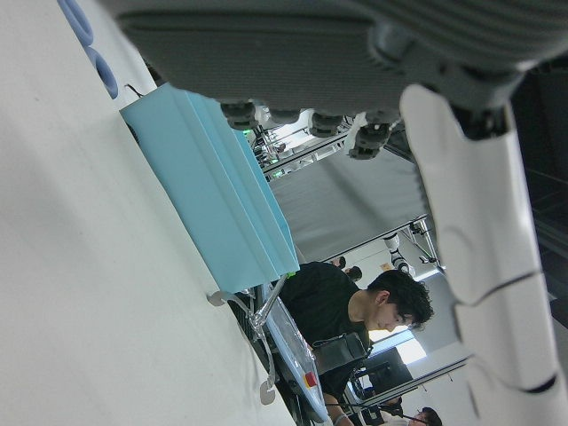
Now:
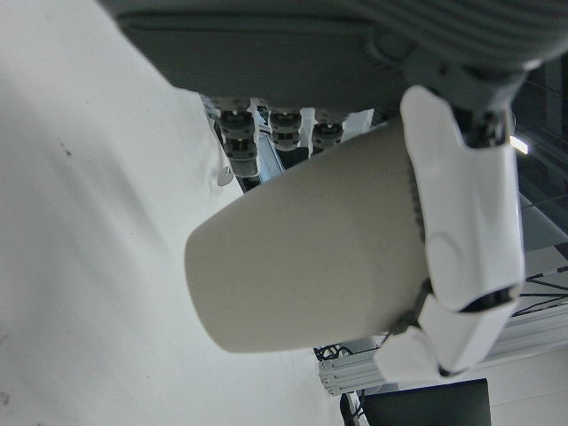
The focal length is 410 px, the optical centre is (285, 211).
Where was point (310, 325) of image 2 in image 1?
out of view
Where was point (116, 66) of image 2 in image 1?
[189, 353]
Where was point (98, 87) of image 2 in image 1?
[185, 392]
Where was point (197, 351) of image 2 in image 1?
out of view
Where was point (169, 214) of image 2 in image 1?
out of view
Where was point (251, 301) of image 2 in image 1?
out of view
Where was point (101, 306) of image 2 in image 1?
out of view
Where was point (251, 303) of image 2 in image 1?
out of view
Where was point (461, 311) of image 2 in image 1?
on the gripper
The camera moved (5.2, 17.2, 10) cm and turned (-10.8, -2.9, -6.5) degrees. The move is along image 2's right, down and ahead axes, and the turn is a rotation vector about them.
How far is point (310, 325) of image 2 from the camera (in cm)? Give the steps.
In image 1: out of view, so can't triangulate
Estimated depth ≈ 12.0 cm
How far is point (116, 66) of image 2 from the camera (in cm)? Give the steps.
In image 1: (189, 353)
Lens distortion: small
Corrected for the turn = (189, 353) rotated by (10.8, 2.9, 6.5) degrees = (204, 260)
Shift in y = 260 - 66 = 194 px
Pixels from centre = 260 - 211 = 49 px
Depth = (focal length · move down - pixels from centre · move ahead) / shift = (410 · 17.2 - 49 · 10) / 194 = (7052 - 490) / 194 = 6562 / 194 = 33.8 cm
